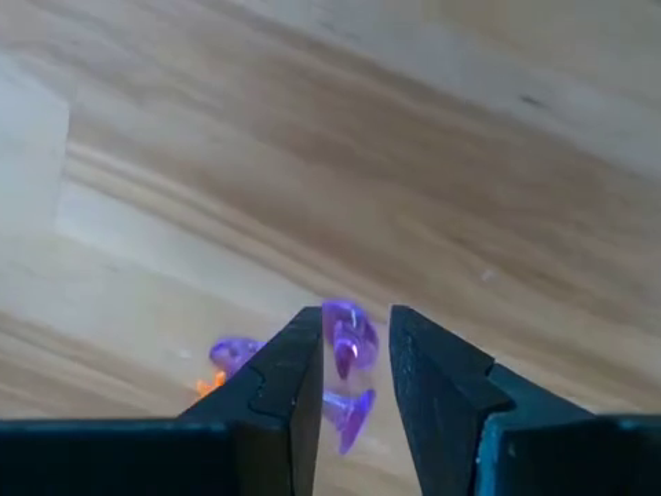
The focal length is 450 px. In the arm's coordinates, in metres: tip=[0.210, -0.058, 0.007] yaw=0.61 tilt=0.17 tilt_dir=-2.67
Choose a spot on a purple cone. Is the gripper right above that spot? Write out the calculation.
Purple cone: pixel (349, 331)
Where the gripper would land: (368, 290)
Offset right in the image ≈ -0.005 m
Offset up in the image ≈ -0.014 m
Image right, in the arm's axes = (cos(yaw), sin(yaw)) = (cos(0.61), sin(0.61)) = (0.820, 0.573)
Image up, in the arm's axes = (-sin(yaw), cos(yaw)) = (-0.573, 0.820)
Move = offset right × image right + offset up × image up = -0.005 × (0.820, 0.573) + (-0.014) × (-0.573, 0.820) = (0.004, -0.014) m
New position = tip + move = (0.210, -0.058) + (0.004, -0.014) = (0.214, -0.072) m
Length of the move = √(0.004² + (-0.014)²) = 0.015 m
Lined up (within 0.02 m)? 0.015 < 0.02, so yes
